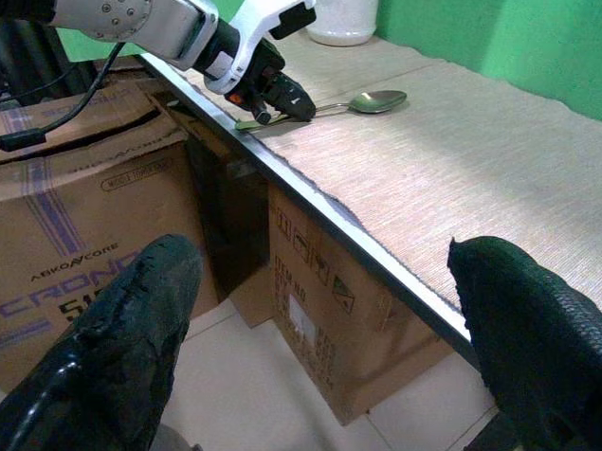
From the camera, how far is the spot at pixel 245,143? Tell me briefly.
Close to 0.384m.
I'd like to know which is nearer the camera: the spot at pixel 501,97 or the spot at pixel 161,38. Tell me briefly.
The closer one is the spot at pixel 161,38.
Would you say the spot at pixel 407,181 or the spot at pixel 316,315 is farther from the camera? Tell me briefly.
The spot at pixel 316,315 lies farther out.
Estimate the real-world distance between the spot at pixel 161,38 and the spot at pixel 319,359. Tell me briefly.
The distance is about 0.633m.
